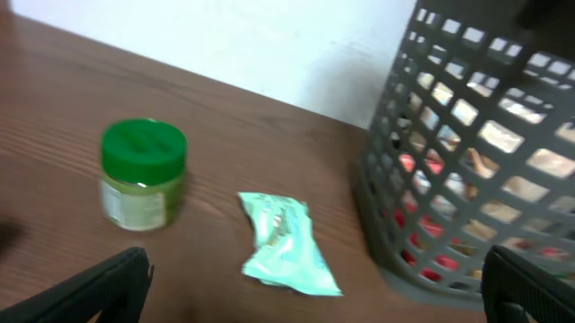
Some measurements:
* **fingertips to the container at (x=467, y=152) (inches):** 6.9
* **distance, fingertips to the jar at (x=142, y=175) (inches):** 6.8
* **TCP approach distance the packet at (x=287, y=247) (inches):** 4.6
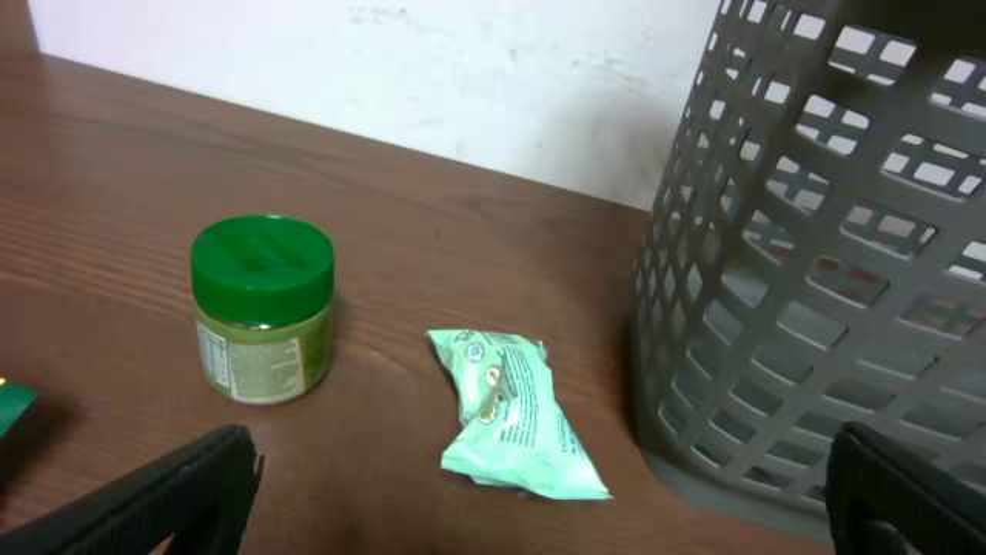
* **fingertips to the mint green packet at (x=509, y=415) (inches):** 6.1
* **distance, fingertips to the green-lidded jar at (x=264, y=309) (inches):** 6.8
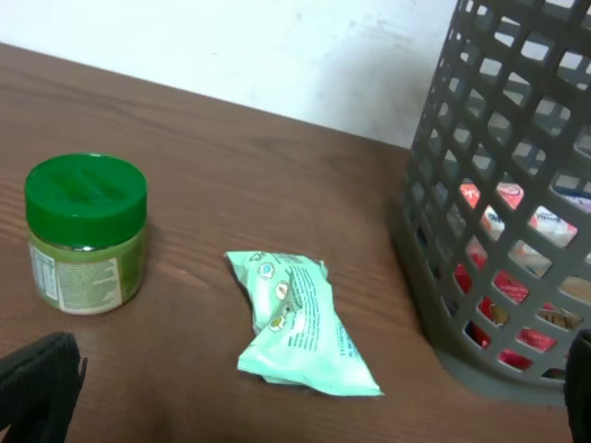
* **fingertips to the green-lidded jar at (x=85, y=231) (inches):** 6.8
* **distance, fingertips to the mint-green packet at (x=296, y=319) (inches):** 6.1
